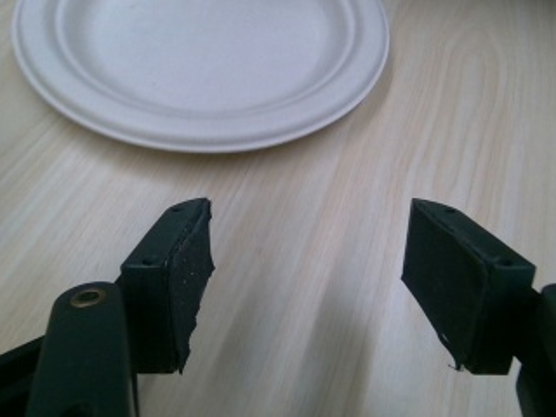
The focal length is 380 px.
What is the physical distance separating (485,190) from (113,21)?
19.1 centimetres

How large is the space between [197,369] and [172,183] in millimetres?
69

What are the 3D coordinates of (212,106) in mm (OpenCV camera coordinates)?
(-29, -44, 165)

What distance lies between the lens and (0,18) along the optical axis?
0.183m

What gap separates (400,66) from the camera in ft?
0.618

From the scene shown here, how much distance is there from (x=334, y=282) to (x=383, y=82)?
105mm

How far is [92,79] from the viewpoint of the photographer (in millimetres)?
160

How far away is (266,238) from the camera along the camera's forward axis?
13.8 centimetres

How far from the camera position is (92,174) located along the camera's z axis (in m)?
0.146

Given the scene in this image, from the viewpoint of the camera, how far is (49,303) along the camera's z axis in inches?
4.80

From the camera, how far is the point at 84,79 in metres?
0.157

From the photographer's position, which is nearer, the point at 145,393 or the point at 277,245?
the point at 145,393

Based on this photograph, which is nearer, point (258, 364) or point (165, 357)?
point (165, 357)

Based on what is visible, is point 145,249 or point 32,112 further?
point 32,112

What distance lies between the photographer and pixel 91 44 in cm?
17.6

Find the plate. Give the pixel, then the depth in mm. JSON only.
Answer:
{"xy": [200, 66], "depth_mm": 176}

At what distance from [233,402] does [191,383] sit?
14mm

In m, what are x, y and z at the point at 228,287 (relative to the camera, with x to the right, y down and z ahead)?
(-0.017, 0.027, 0.129)
